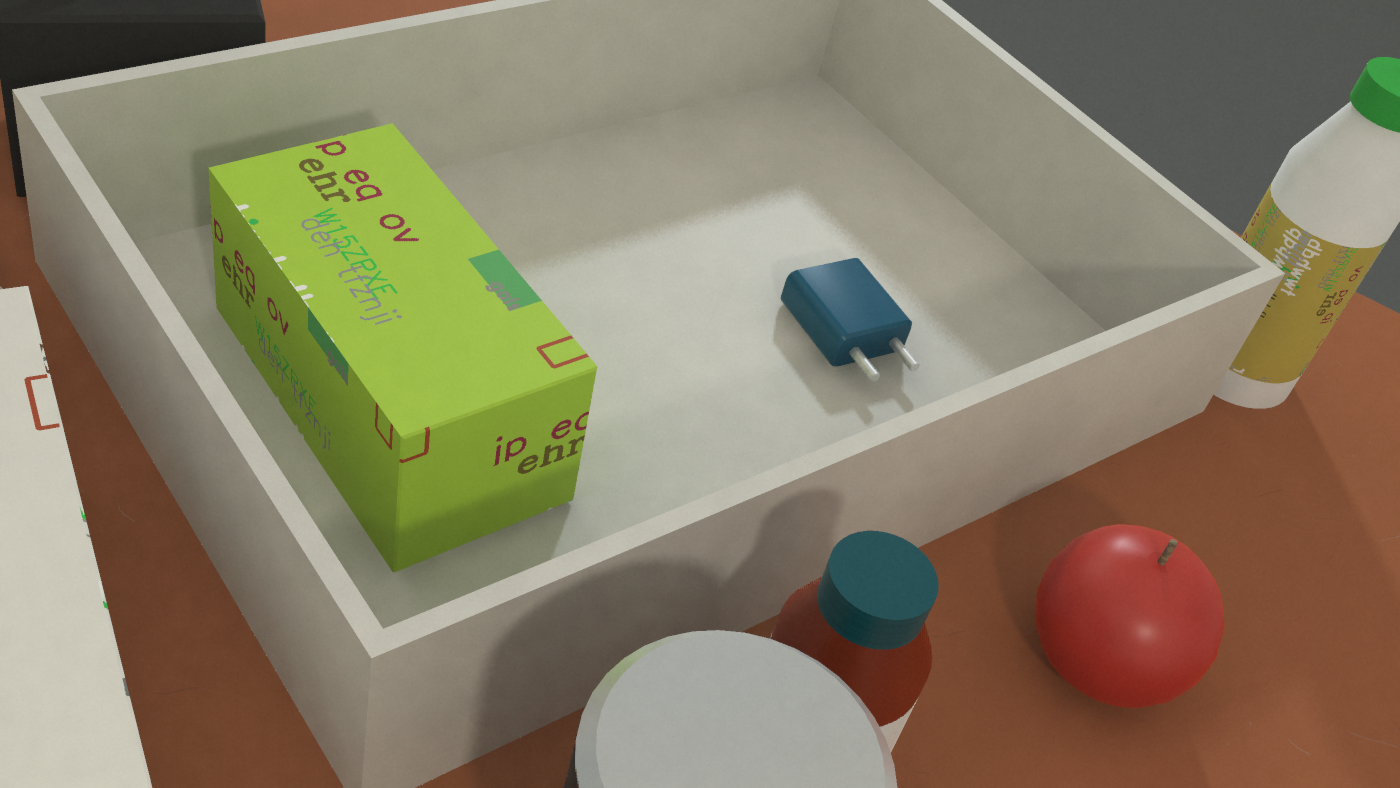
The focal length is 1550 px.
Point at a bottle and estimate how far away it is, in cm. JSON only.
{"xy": [1321, 234], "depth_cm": 58.4}
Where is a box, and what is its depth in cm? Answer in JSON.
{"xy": [398, 341], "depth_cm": 47.9}
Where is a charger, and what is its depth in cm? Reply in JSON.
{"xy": [848, 314], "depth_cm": 60.5}
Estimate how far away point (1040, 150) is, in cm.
65.8
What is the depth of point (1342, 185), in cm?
57.3
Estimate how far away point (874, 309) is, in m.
0.610
